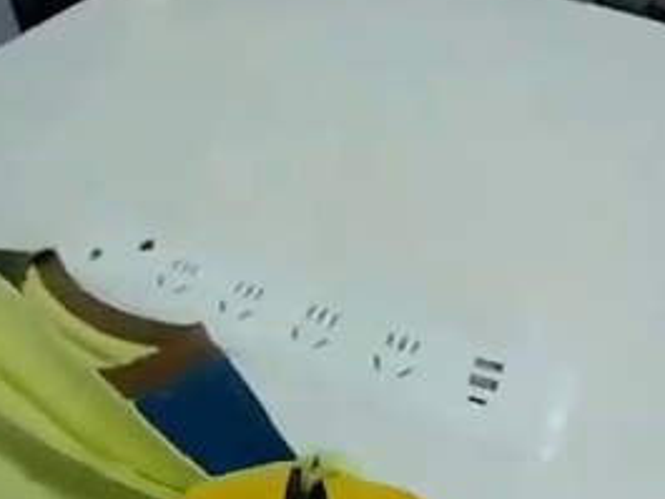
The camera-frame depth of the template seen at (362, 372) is 236 mm.
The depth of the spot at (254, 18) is 564 mm.
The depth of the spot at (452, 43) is 489 mm.
